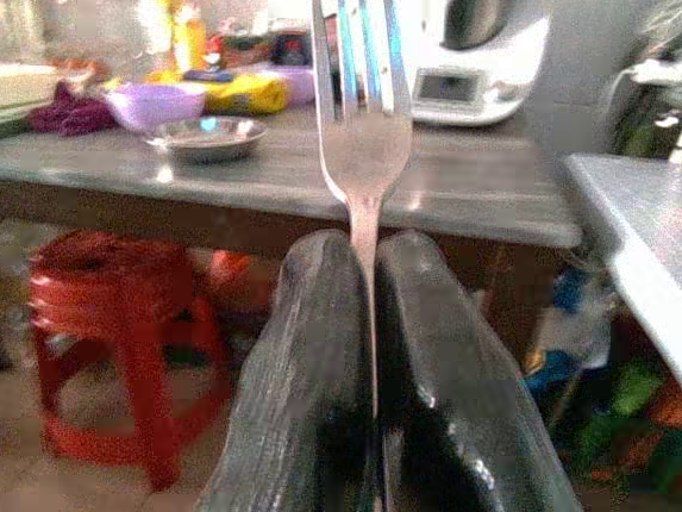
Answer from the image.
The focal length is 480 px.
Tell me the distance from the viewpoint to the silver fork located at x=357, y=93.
It's 12.2 cm away.
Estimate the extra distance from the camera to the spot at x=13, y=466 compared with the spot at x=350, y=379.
95.5 cm more distance.
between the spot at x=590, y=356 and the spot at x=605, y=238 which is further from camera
Probably the spot at x=590, y=356.
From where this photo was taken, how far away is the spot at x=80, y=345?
The depth is 105.0 cm.
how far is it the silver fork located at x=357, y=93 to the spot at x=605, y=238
My estimate is 48.3 cm.
